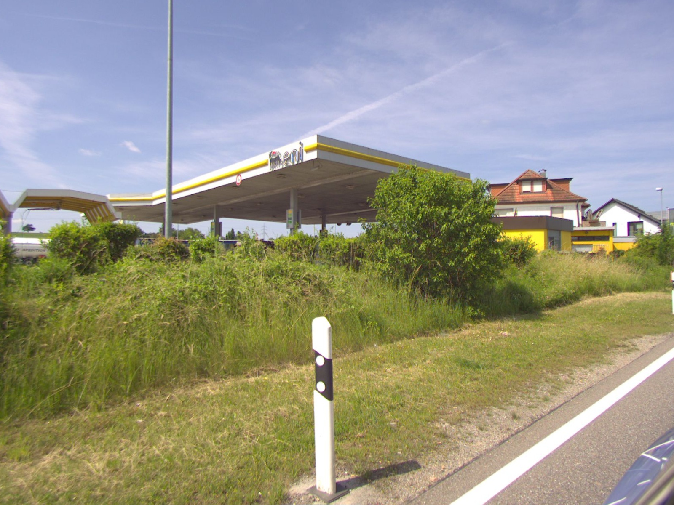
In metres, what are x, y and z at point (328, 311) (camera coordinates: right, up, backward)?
(-0.15, -0.96, -7.12)

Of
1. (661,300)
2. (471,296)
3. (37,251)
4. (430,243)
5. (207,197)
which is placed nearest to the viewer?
(37,251)

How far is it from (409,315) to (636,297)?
10.4m

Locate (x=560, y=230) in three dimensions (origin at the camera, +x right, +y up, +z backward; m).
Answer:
(17.60, 1.66, -33.73)

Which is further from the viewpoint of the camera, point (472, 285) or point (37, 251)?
point (472, 285)

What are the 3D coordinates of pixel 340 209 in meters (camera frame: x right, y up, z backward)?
(0.23, 3.64, -36.64)

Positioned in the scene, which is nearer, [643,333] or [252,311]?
[252,311]

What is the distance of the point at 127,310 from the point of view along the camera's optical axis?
16.6 ft

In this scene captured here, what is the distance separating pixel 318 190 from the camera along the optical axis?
26.6 meters

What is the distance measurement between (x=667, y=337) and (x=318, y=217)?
3647 cm

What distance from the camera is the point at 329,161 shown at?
18.9 m

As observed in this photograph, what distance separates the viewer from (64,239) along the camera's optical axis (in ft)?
21.4

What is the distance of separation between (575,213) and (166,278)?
43.9 m

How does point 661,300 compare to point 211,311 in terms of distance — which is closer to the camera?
point 211,311

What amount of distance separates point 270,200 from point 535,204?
27.1m

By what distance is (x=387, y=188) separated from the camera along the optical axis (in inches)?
385

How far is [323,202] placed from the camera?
107ft

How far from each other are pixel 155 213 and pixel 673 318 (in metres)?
38.9

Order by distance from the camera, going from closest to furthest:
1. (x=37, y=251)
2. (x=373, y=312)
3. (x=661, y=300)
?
1. (x=37, y=251)
2. (x=373, y=312)
3. (x=661, y=300)

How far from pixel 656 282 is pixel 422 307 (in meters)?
16.3

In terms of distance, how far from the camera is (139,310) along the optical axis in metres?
5.10

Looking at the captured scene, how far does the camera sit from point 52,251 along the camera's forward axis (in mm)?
6542

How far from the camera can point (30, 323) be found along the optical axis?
4887mm
